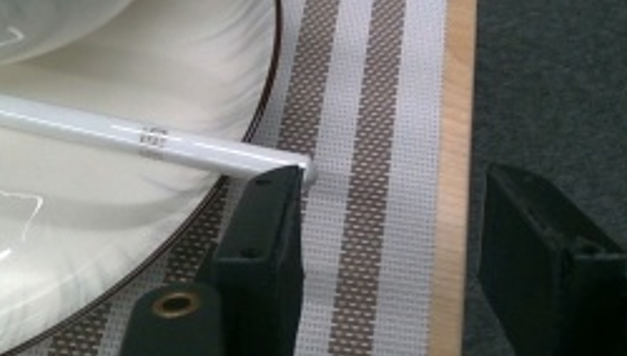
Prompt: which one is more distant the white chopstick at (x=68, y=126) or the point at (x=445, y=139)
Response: point at (x=445, y=139)

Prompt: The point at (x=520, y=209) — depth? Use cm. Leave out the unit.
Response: 8.2

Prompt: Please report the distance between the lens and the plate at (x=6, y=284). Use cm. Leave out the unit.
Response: 13.4

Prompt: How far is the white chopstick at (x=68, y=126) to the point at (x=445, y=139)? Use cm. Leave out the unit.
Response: 10.5

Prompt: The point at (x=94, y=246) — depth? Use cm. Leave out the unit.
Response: 13.7

